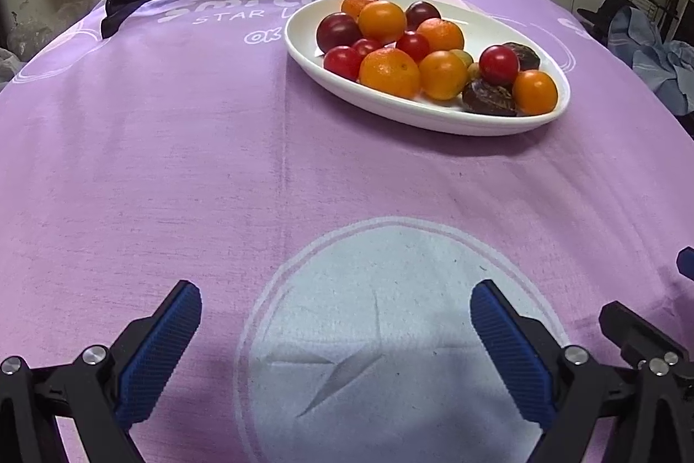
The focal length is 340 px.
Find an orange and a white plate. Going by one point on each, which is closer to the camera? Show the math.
Orange: at (387, 70), depth ~ 20.6 cm
White plate: at (482, 30), depth ~ 32.4 cm
Comparison: 20.6 < 32.4
Closer: orange
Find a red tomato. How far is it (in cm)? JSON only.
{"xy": [497, 63], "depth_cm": 21.1}
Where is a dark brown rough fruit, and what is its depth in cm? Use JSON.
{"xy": [482, 97], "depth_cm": 21.0}
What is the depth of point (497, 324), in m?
0.092
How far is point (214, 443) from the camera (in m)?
0.100
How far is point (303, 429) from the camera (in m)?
0.107
